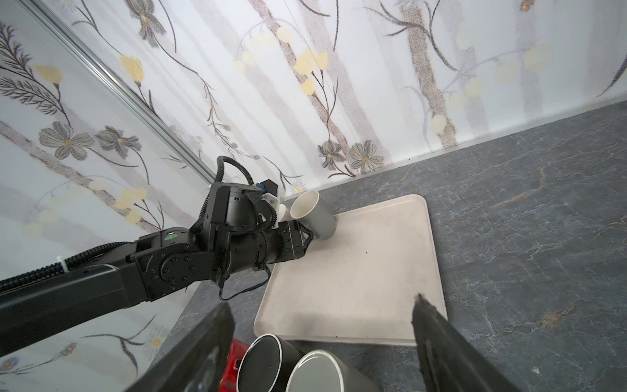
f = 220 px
Q: Is the gripper more to the left than the base-up glossy grey ceramic mug @ 312,213 is?
A: no
Q: How much reach is still needed along the approach axis to get level with the base-up glossy grey ceramic mug @ 312,213? A rough figure will do.
A: 0.35 metres
